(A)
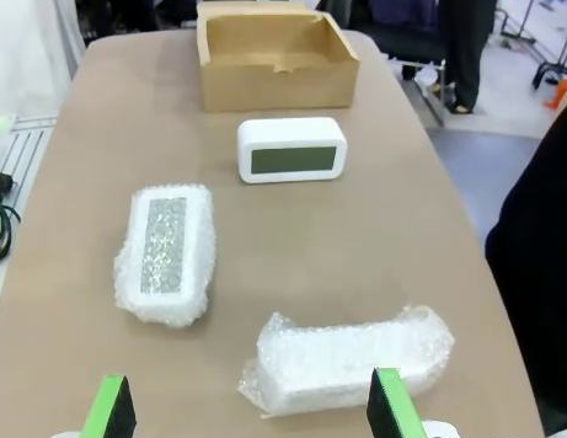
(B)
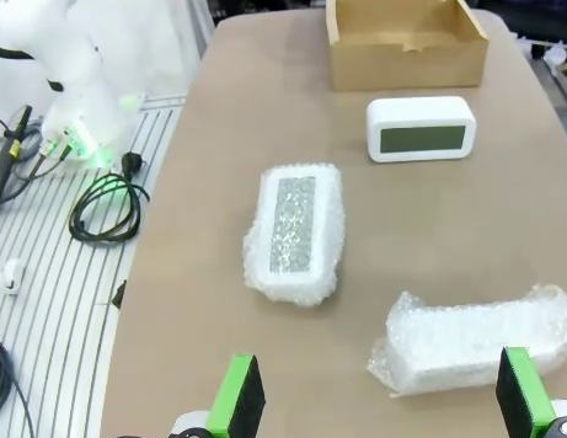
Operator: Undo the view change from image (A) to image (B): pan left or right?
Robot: Right.
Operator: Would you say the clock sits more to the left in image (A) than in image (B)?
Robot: Yes.
